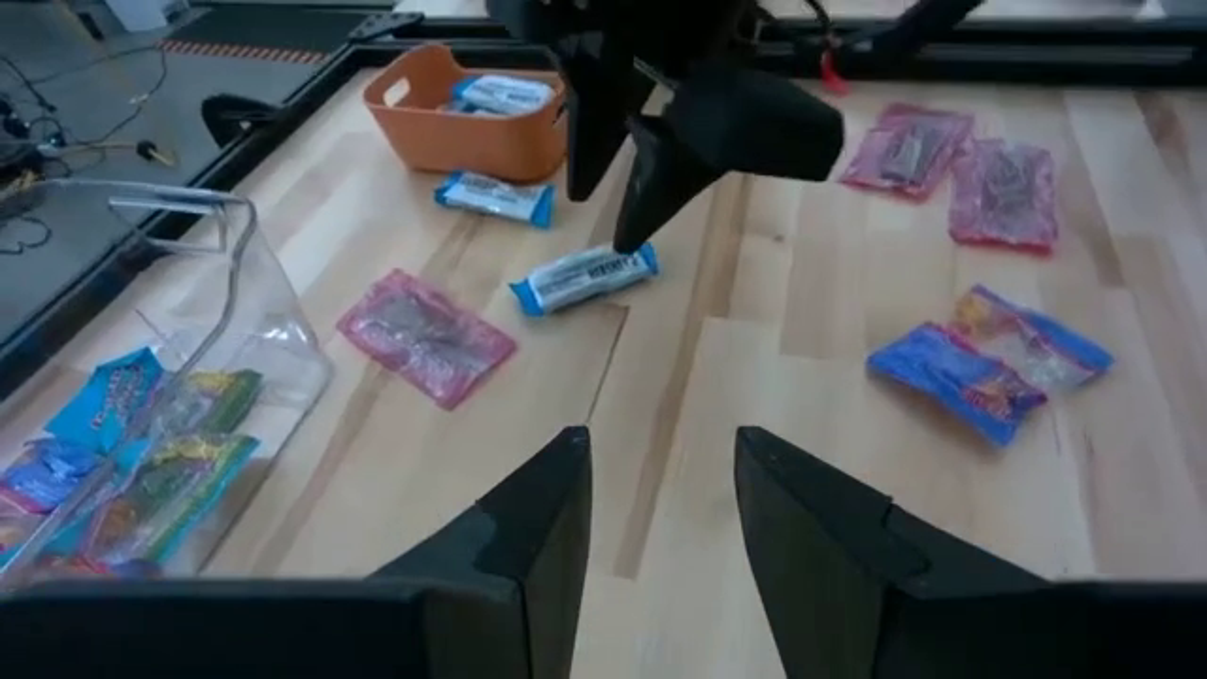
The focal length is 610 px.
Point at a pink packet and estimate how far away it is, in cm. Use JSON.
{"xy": [421, 336], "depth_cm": 36.3}
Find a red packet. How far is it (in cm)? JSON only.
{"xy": [1004, 200], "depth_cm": 38.3}
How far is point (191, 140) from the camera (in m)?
2.413
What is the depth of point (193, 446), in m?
0.307
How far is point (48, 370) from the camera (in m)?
0.383
